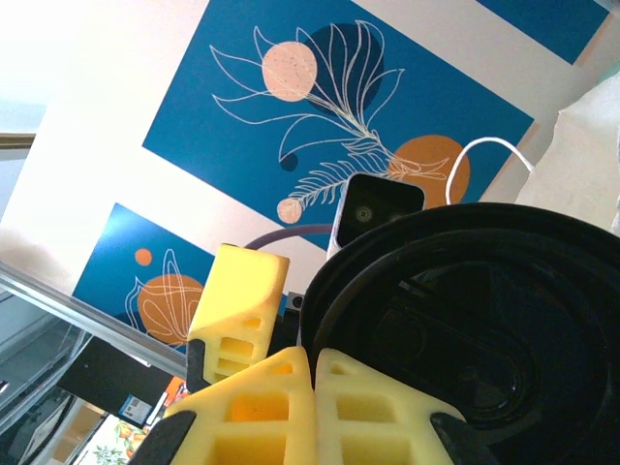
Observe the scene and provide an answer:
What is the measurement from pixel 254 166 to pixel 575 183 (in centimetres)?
52.8

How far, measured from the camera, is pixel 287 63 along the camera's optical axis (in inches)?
26.70

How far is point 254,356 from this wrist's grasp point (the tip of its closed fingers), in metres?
0.029

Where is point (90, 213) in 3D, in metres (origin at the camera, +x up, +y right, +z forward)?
(0.038, -0.433, 0.753)

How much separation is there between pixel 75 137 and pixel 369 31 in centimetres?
57.9

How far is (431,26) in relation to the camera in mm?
662

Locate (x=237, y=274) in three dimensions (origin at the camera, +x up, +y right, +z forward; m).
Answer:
(-0.013, -0.021, 0.116)

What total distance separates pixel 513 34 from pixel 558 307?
0.744 meters

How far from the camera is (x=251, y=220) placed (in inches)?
29.48

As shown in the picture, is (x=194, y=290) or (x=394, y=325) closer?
(x=394, y=325)

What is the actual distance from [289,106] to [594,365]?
668 millimetres

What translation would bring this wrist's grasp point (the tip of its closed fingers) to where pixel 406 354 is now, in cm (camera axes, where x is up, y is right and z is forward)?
(0.2, 2.4, 0.6)

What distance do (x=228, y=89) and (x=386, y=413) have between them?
0.704 metres

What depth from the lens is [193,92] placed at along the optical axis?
69.3 cm

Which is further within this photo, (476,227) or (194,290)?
(194,290)

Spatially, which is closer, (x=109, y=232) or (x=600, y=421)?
(x=600, y=421)

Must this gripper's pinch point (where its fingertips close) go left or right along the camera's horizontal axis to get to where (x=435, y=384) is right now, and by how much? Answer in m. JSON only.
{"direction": "right", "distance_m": 0.032}

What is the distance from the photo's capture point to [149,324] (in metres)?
0.808

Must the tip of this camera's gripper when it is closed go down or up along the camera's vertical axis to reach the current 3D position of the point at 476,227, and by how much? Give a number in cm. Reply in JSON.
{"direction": "up", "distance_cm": 3.5}

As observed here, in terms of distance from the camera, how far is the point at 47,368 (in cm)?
395.2

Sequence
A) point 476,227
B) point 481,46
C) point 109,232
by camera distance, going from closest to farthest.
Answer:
1. point 476,227
2. point 481,46
3. point 109,232

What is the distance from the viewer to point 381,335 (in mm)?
100

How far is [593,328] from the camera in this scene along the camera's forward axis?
0.091 m

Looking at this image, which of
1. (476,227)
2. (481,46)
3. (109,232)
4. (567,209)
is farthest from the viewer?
(109,232)

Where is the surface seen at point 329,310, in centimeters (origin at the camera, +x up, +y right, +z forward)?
(-1.8, 0.5, 8.9)

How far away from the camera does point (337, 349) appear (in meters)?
0.094

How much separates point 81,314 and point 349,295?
33.93 inches
